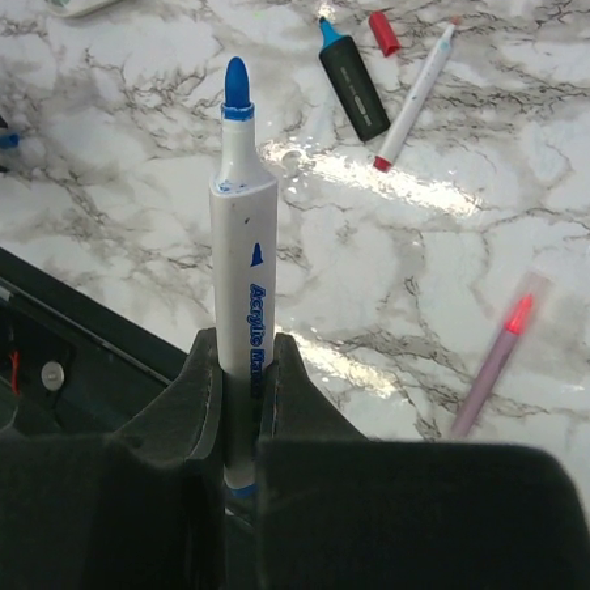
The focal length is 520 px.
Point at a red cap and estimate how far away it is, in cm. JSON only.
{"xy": [383, 32], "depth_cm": 35.9}
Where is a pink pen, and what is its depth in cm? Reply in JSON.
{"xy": [493, 368], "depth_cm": 32.6}
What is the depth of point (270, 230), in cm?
9.3
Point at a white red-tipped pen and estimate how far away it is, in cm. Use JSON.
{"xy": [417, 93], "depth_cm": 34.7}
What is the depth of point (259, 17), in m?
0.41
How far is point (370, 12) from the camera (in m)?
0.37
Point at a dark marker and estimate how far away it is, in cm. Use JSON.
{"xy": [353, 80], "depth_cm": 36.3}
